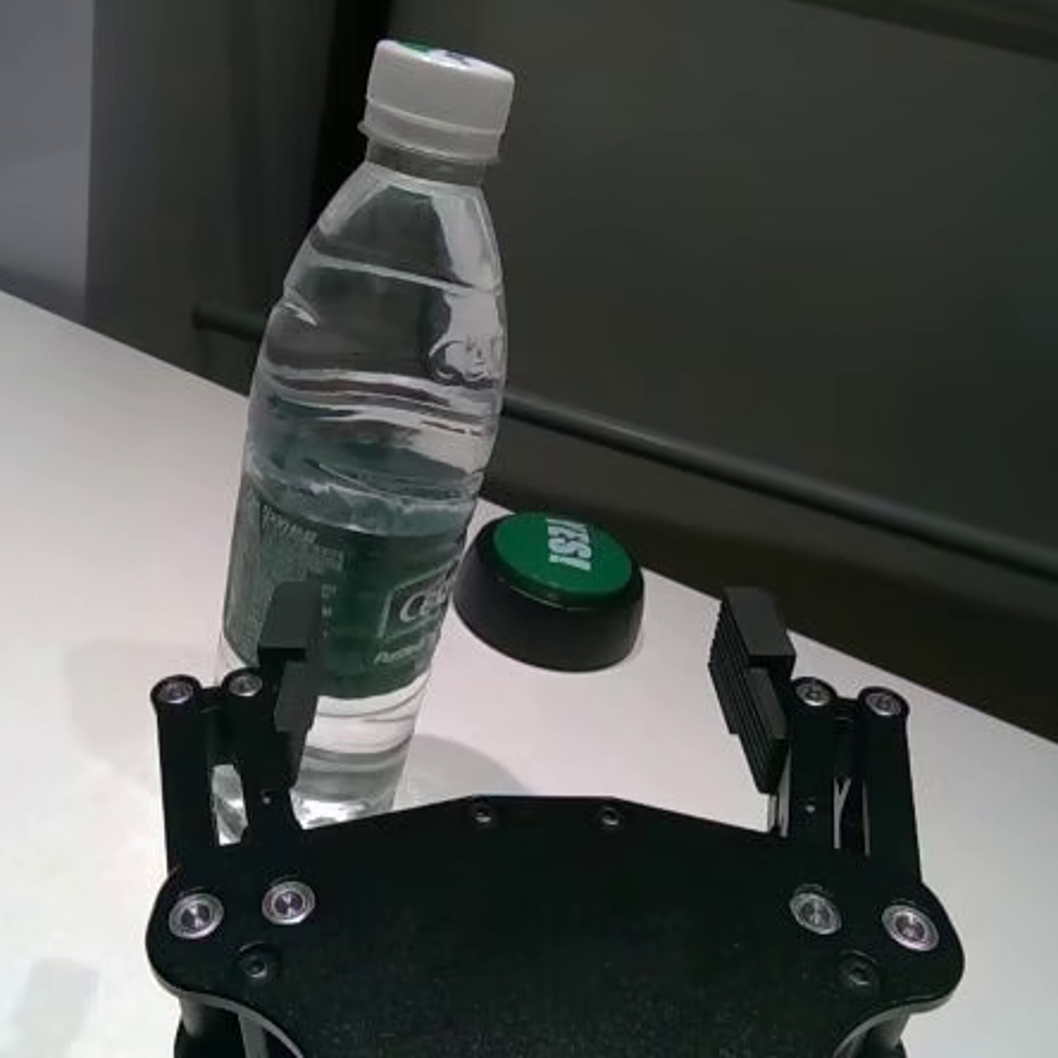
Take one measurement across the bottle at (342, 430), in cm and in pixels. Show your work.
Real size ~ 6.3 cm
Edge pixels: (250, 412), (490, 461)
Size in pixels = sqrt((490 - 250)**2 + (461 - 412)**2) = 245 px
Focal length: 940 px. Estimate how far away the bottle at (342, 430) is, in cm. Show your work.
Depth = focal length * real size / size in pixels = 940 * 6.3 / 245 = 24.2 cm
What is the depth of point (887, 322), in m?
0.857
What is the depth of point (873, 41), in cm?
77.2
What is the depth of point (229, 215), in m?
0.827
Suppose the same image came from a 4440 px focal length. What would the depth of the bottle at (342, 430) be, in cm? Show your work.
Depth = focal length * real size / size in pixels = 4440 * 6.3 / 245 = 114.2 cm
